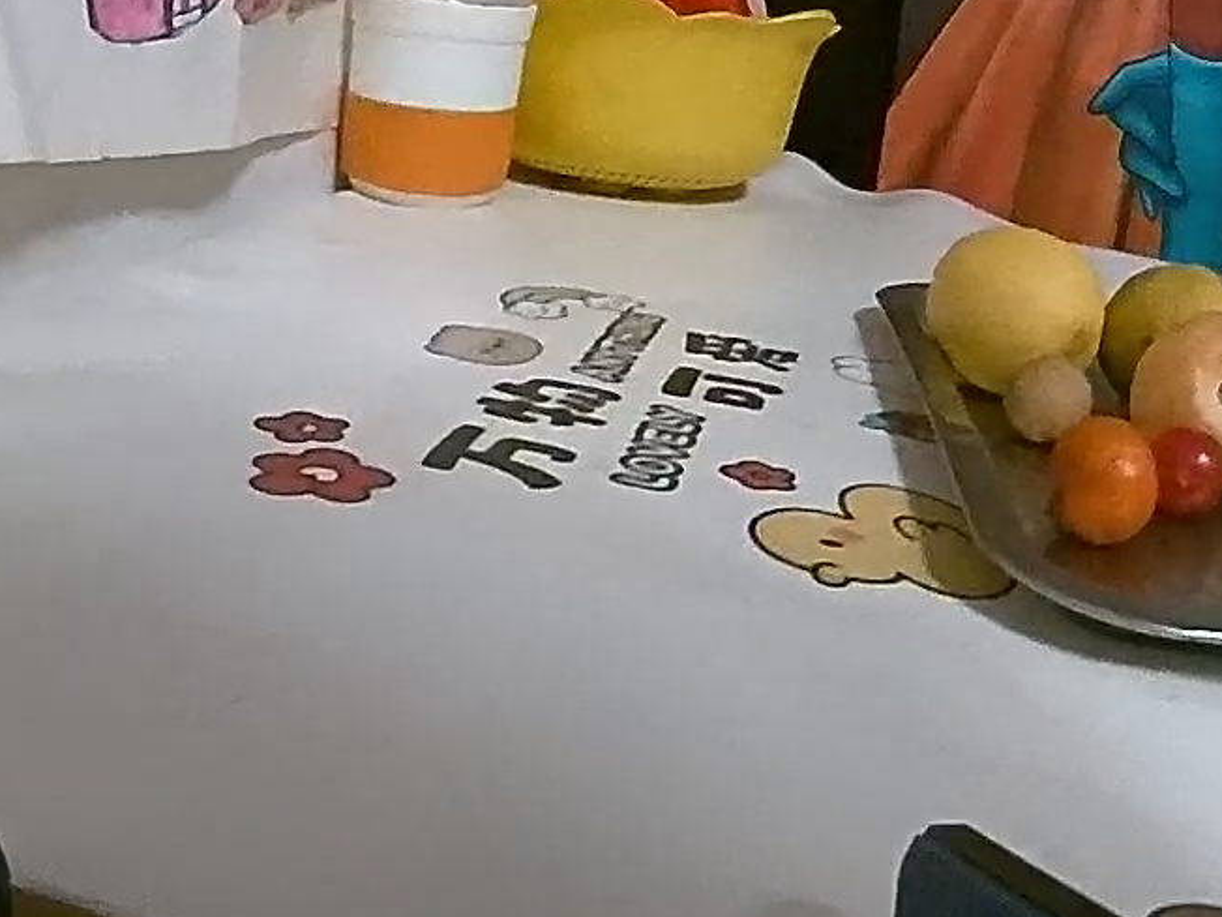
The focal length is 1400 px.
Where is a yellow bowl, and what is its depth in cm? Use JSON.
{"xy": [653, 98], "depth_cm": 63.2}
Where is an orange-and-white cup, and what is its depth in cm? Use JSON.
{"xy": [435, 40], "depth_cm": 57.1}
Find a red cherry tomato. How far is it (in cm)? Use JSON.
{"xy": [1194, 471], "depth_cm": 32.0}
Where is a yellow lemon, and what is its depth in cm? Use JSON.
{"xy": [1007, 293], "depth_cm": 39.4}
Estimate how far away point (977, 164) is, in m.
0.983
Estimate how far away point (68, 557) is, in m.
0.244
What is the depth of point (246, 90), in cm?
49.8
